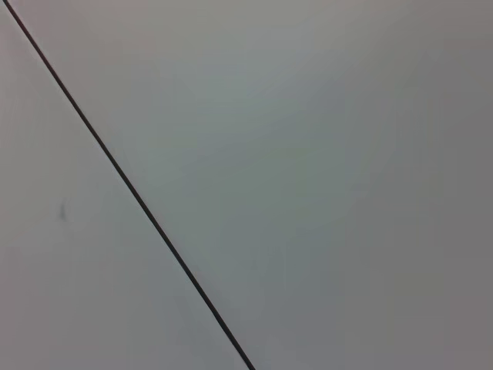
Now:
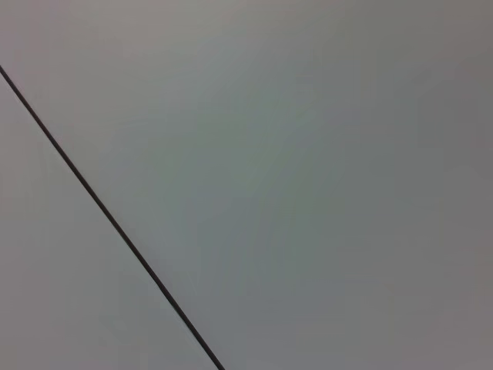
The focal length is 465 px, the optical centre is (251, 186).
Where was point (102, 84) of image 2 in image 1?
[165, 115]
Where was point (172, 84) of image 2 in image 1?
[231, 116]
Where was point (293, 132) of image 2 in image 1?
[349, 165]
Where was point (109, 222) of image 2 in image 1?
[168, 248]
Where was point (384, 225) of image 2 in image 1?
[441, 263]
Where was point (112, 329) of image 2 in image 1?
[168, 354]
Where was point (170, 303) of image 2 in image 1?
[224, 331]
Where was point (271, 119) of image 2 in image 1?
[327, 152]
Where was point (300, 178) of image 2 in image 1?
[355, 212]
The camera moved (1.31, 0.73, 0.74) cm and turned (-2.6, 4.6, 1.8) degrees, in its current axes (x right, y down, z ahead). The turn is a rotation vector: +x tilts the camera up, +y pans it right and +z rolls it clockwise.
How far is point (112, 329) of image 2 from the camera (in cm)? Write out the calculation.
Match in image 1: (168, 354)
Lens distortion: small
Corrected for the turn = (168, 354) rotated by (2.6, -4.6, -1.8) degrees = (135, 336)
Disparity in x = 135 − 112 = 23 px
Pixels from centre = 135 − 251 = -116 px
Depth = (focal length × move right − pixels from centre × move ahead) ÷ disparity = (465 × 1.31 − (-116) × 0.74) ÷ 23 = (609.15 − (-85.84)) ÷ 23 = 694.99 ÷ 23 = 30.2 cm
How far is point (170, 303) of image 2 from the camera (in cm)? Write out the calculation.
Match in image 1: (224, 331)
Lens distortion: small
Corrected for the turn = (224, 331) rotated by (2.6, -4.6, -1.8) degrees = (191, 310)
Disparity in x = 191 − 170 = 21 px
Pixels from centre = 191 − 251 = -60 px
Depth = (focal length × move right − pixels from centre × move ahead) ÷ disparity = (465 × 1.31 − (-60) × 0.74) ÷ 21 = (609.15 − (-44.4)) ÷ 21 = 653.55 ÷ 21 = 31.1 cm
